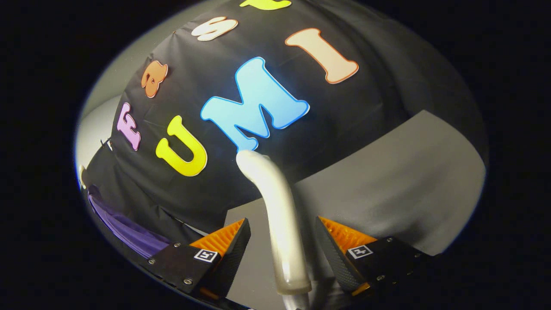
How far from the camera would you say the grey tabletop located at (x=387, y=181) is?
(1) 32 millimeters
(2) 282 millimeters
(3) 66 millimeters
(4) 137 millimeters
4
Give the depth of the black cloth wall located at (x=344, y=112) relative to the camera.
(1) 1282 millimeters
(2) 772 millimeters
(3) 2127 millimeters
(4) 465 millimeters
4
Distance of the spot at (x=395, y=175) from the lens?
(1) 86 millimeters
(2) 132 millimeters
2
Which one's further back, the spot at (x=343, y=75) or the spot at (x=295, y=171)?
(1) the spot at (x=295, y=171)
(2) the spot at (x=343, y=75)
1
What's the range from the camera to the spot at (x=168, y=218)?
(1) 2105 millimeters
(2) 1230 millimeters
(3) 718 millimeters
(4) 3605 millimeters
3
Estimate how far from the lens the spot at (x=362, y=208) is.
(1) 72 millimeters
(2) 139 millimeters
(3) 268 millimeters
2
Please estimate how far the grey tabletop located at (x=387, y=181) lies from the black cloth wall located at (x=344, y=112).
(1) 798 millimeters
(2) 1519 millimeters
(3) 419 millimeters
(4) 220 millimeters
3
